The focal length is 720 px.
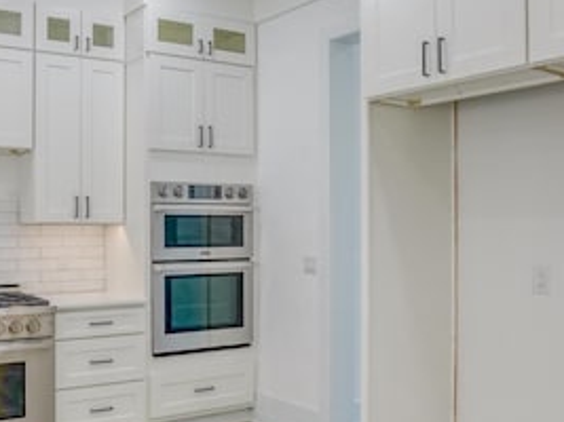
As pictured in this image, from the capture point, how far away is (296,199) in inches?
180

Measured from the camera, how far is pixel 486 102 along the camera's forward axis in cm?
345

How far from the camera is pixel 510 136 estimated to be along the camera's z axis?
3.37 m

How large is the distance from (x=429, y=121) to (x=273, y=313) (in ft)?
5.84

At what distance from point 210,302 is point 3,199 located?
4.90ft

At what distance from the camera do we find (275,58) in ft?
15.7

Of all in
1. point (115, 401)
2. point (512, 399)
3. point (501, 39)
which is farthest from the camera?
point (115, 401)

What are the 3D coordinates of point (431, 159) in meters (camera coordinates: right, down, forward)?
(0.68, -0.24, 3.51)

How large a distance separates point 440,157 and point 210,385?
6.95 ft

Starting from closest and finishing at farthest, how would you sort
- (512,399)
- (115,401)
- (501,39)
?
(501,39), (512,399), (115,401)

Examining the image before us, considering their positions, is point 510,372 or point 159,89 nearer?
point 510,372

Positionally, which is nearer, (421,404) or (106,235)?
(421,404)

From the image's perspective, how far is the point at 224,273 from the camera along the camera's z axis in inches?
184

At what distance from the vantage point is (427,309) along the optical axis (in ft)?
11.4

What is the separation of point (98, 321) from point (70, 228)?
818 mm

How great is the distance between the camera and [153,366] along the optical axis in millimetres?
4368

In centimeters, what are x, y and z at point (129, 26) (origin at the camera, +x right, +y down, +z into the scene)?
(-99, -119, 456)

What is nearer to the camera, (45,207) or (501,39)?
(501,39)

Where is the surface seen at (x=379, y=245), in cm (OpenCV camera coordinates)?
(41, 16, 327)

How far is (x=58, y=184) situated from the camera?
430cm

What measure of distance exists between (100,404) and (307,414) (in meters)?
1.26

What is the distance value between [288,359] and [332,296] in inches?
22.2

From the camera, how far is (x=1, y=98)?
409cm
